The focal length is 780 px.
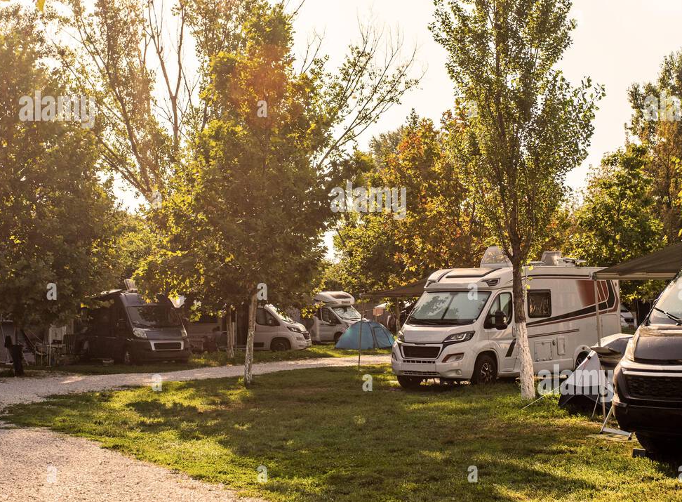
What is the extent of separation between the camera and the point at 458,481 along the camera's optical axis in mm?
7880

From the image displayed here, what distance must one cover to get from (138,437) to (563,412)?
6563 mm

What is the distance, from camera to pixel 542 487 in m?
7.56

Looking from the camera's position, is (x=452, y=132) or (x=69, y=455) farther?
(x=452, y=132)

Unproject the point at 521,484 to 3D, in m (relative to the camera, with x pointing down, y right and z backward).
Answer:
(2.32, 1.80, -7.71)

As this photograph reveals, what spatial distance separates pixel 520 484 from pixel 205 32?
23949mm

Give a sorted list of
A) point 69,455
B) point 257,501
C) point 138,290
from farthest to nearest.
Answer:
point 138,290
point 69,455
point 257,501

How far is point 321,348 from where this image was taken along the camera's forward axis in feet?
110

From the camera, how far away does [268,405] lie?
14.9 meters

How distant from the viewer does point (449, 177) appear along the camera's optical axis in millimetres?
26570

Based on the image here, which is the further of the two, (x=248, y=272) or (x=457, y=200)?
(x=457, y=200)

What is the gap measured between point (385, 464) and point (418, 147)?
70.1 ft

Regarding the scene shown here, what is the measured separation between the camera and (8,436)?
11.2 metres

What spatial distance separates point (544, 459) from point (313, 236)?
10.4 metres

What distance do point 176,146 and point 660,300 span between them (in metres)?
22.6

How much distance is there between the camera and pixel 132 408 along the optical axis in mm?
14430

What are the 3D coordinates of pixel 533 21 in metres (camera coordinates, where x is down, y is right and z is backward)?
(-4.53, 3.81, -15.12)

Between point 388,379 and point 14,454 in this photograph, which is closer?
point 14,454

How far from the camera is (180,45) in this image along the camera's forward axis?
30069 mm

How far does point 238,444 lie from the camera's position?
1052 cm

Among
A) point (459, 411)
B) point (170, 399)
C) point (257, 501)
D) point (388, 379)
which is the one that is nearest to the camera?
point (257, 501)

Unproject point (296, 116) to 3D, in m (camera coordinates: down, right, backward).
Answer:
(-3.20, -1.06, -18.51)

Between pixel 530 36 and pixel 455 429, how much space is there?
8.11 m
